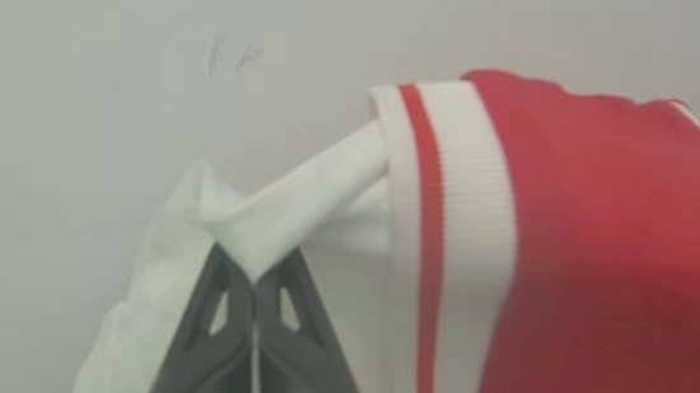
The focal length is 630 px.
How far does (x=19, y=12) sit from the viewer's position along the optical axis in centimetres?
23.7

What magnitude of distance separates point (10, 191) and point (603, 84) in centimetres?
26.5

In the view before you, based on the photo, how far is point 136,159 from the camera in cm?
26.2

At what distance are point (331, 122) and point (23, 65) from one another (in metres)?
0.13

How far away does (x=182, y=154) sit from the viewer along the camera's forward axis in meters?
0.26

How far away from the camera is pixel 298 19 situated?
254 mm

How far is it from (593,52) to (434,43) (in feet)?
0.23

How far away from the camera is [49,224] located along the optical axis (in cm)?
26.5

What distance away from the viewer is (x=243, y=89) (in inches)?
10.25

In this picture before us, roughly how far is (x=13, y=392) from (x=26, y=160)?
0.10 metres

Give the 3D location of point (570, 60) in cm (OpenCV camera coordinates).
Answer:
(9.4, -5.9, 27.8)

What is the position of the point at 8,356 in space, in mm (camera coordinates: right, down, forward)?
(-151, 71, 259)

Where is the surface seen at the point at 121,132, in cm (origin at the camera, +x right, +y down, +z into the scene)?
(-9.8, -2.8, 25.8)

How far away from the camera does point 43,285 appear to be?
26.8 cm

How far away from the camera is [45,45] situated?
0.795ft

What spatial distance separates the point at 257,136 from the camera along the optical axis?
0.27 meters
